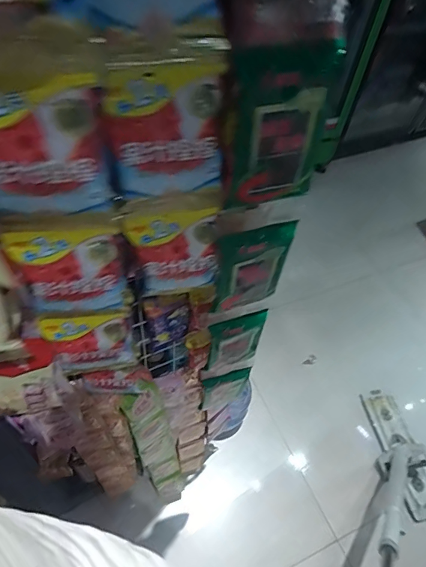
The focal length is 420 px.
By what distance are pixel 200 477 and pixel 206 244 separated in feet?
3.474

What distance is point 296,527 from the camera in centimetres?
122.3

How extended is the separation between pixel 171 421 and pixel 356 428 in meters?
0.772

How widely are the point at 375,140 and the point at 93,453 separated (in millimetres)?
2170

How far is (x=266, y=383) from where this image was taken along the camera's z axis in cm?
143.7

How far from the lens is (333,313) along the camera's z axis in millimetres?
1702

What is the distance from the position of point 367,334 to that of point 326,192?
2.582 ft

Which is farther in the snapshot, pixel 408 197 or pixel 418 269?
pixel 408 197

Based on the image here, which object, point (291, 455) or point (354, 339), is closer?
point (291, 455)

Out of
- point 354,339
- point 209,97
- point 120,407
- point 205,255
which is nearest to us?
point 209,97

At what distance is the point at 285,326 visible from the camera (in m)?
1.578

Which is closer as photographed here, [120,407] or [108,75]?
[108,75]

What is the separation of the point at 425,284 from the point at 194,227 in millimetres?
1713

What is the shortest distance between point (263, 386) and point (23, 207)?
123.1 cm

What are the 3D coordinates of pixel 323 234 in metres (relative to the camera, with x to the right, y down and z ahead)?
(0.512, -0.229, 1.926)

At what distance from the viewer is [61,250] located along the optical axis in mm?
367

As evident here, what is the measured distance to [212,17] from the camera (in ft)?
0.896

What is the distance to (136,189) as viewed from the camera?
14.43 inches

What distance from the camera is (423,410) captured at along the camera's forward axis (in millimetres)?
1460

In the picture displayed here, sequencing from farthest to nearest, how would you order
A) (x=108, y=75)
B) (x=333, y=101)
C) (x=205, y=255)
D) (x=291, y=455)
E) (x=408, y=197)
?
(x=408, y=197) → (x=333, y=101) → (x=291, y=455) → (x=205, y=255) → (x=108, y=75)

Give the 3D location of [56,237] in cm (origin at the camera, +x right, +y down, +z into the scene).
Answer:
(-13.4, -3.9, 35.7)

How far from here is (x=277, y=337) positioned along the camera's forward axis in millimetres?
1538

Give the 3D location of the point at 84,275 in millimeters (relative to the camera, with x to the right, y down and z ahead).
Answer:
(-119, -8, 387)
